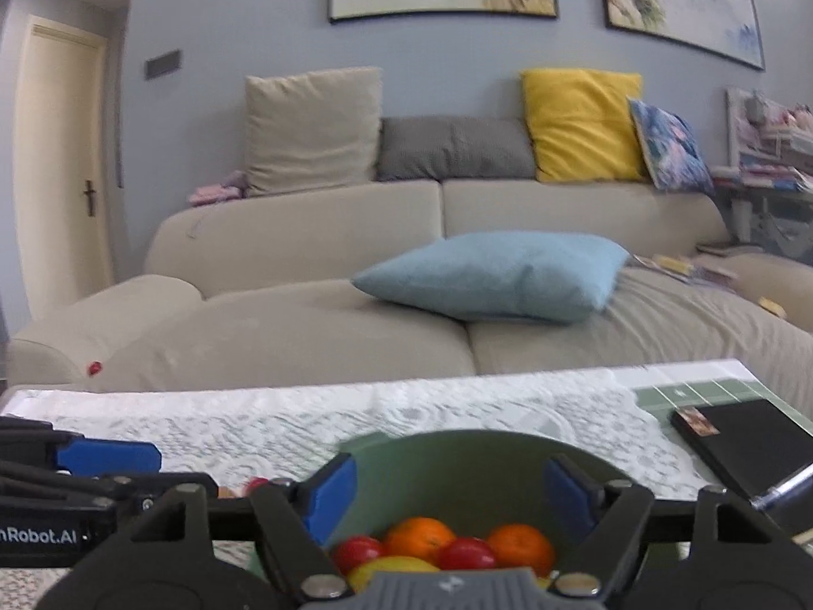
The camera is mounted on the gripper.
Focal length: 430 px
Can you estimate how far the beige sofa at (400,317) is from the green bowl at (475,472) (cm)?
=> 51.9 centimeters.
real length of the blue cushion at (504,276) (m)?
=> 0.454 meters.
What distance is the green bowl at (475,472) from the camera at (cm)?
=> 26.2 centimeters.
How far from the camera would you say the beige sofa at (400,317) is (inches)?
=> 29.5 inches.
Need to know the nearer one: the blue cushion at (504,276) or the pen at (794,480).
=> The pen.
